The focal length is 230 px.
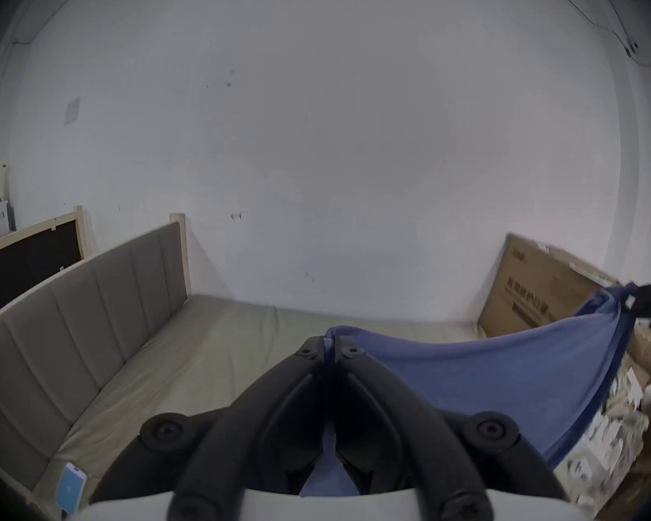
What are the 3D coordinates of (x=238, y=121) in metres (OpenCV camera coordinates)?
(-0.343, -0.534, 0.743)

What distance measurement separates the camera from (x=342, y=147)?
0.780 m

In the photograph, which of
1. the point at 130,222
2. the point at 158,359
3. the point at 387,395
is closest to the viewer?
the point at 387,395

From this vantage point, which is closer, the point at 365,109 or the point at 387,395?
the point at 387,395

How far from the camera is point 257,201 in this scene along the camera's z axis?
86.4 cm

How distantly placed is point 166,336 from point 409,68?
1.396m

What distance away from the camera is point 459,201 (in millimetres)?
836

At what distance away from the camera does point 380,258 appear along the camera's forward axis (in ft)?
3.078

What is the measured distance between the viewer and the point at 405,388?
0.222ft

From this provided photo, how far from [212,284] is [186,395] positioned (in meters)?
0.580

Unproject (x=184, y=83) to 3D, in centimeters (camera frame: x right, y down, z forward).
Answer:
(-61.7, -74.7, 66.3)

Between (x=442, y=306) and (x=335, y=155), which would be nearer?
(x=335, y=155)

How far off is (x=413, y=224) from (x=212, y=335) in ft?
2.955

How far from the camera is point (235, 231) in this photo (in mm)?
911

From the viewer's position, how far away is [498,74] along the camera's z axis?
59.3 cm

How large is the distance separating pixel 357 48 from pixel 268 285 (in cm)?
106.1

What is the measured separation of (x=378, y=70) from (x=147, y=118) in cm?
103.6

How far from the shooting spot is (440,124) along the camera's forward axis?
72.3 cm

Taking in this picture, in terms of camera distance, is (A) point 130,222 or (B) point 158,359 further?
(A) point 130,222

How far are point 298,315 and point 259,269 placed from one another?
0.262 m

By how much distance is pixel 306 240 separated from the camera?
0.919 metres

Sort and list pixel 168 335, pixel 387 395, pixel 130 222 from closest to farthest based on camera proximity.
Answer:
pixel 387 395
pixel 168 335
pixel 130 222

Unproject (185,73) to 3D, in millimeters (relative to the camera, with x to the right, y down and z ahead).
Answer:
(-614, -794, 643)
